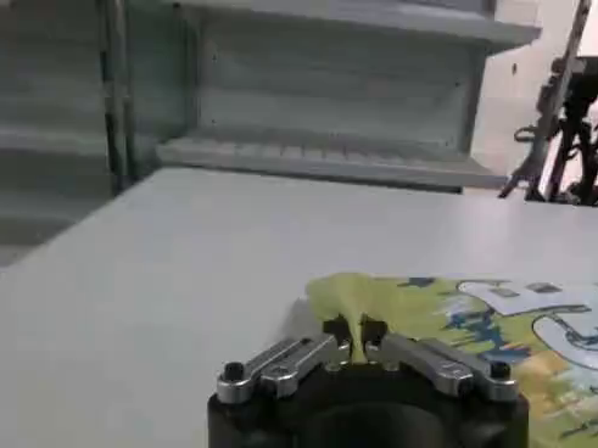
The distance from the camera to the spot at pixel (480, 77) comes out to 1275 mm.
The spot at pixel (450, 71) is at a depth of 1273 mm.
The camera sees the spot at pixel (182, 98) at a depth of 1231 mm.
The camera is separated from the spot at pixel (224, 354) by 239 mm.
